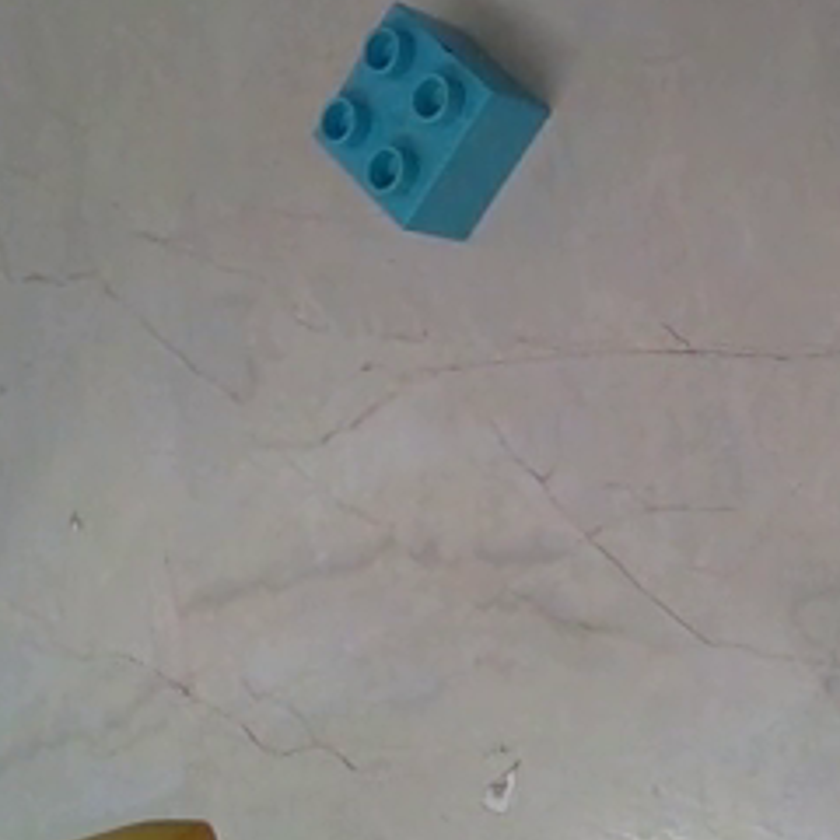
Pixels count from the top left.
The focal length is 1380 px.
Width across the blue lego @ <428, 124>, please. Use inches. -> Approximately 1.4 in
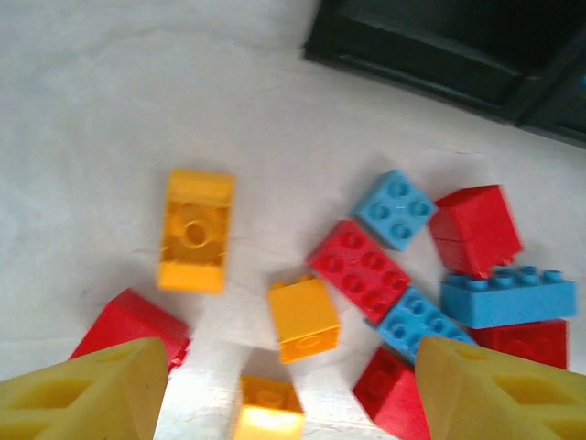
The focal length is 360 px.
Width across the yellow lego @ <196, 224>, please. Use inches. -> Approximately 1.2 in
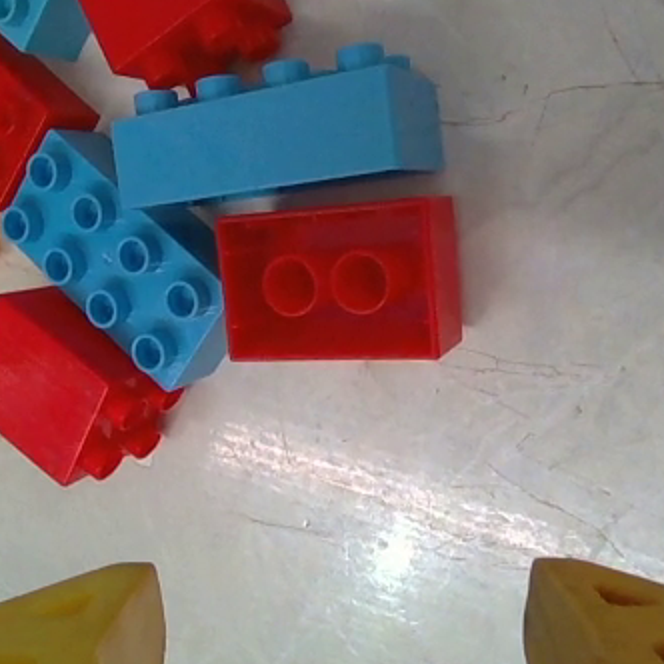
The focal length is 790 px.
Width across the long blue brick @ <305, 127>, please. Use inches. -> Approximately 1.0 in
